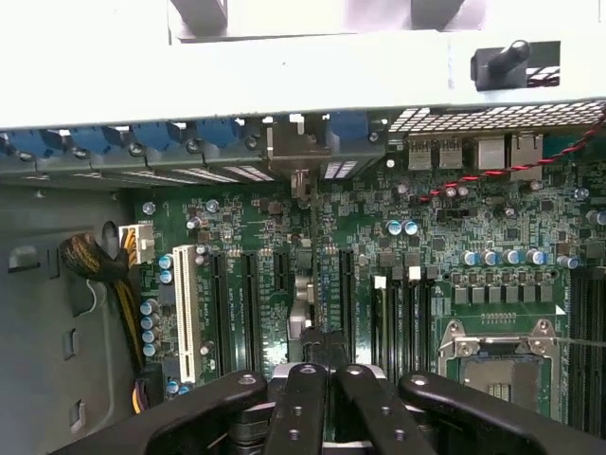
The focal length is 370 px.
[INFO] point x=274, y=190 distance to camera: 23.5 cm
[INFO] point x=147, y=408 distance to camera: 21.9 cm
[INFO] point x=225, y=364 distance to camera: 24.2 cm
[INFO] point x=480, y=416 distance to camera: 8.6 cm
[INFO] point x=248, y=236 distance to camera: 23.8 cm
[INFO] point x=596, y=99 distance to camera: 8.3 cm
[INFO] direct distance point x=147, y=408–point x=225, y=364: 5.1 cm
